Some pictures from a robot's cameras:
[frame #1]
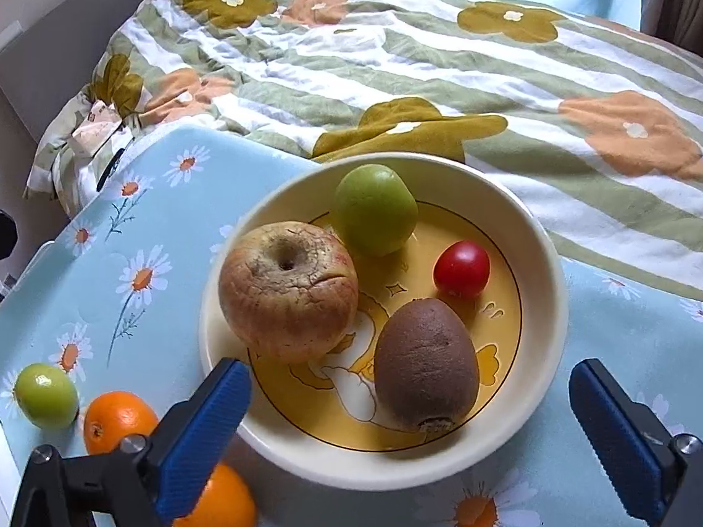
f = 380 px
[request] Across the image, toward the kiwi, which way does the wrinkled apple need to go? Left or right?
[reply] right
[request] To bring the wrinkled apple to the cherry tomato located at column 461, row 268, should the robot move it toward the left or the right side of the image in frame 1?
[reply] right
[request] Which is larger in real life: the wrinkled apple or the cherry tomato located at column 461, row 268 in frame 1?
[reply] wrinkled apple
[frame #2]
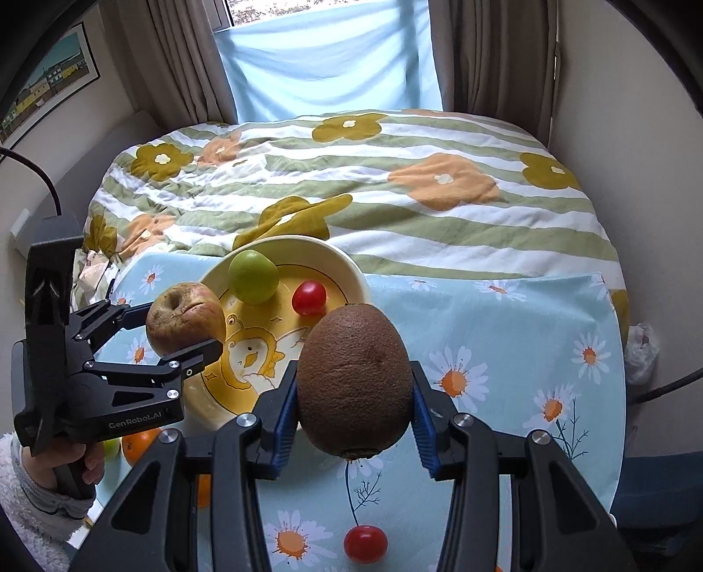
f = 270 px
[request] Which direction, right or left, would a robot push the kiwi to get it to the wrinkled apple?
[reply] left
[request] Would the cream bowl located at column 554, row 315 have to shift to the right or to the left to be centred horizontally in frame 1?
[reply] left
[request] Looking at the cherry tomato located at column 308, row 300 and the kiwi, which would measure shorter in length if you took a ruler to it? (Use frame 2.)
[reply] cherry tomato
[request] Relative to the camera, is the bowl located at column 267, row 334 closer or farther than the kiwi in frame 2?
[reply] farther
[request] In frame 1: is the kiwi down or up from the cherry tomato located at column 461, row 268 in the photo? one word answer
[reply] down
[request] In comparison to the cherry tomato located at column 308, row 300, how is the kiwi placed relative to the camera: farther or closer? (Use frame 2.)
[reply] closer
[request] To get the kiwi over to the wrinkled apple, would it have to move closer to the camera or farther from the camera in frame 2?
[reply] farther
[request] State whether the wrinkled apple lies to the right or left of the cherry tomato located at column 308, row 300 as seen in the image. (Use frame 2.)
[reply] left
